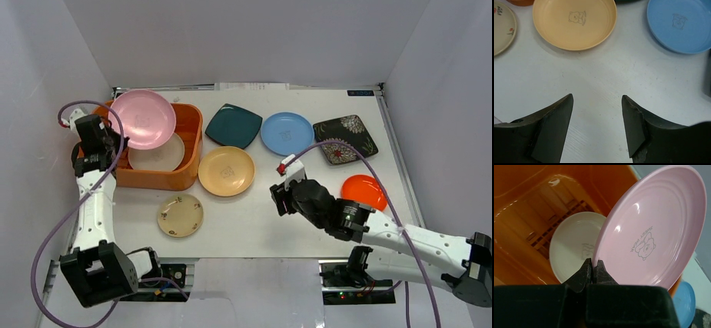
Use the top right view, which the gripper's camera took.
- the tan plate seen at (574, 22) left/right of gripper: Left
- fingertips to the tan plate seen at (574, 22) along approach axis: 252 mm
